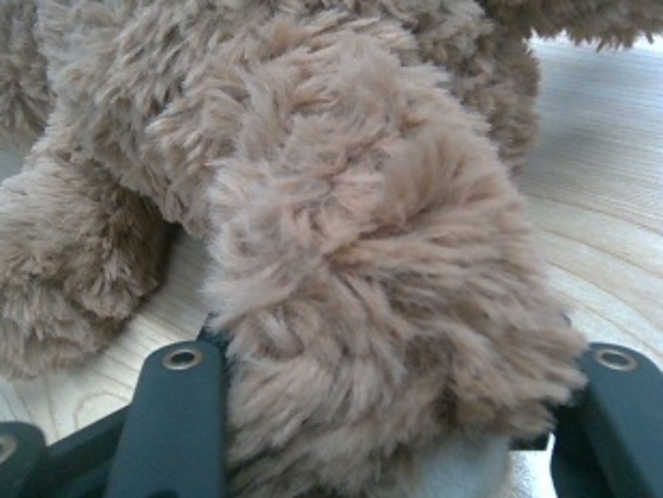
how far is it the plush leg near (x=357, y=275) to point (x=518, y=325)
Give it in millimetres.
23 millimeters
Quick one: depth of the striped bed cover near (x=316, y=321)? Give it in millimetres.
I don't see the striped bed cover anywhere in the frame.
